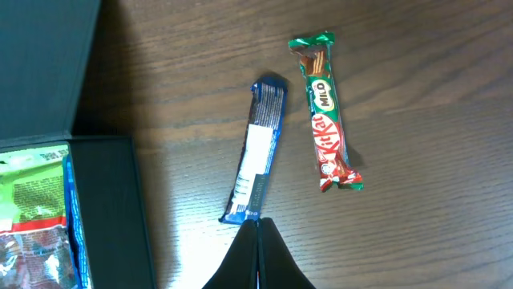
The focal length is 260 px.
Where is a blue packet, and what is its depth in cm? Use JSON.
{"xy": [269, 87], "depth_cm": 22.9}
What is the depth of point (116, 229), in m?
0.23
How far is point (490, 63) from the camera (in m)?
0.23
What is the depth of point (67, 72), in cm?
20.6
